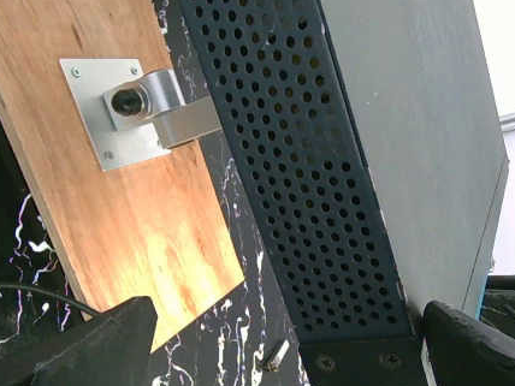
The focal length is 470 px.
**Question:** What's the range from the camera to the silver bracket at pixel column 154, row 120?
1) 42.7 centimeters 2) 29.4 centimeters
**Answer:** 1) 42.7 centimeters

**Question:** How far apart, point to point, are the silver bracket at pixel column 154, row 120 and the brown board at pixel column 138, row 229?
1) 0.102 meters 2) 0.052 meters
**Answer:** 1) 0.102 meters

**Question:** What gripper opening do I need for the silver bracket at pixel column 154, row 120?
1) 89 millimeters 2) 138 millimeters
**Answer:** 1) 89 millimeters

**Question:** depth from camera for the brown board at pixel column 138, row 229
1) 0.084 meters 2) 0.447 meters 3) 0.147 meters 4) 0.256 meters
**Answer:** 2) 0.447 meters

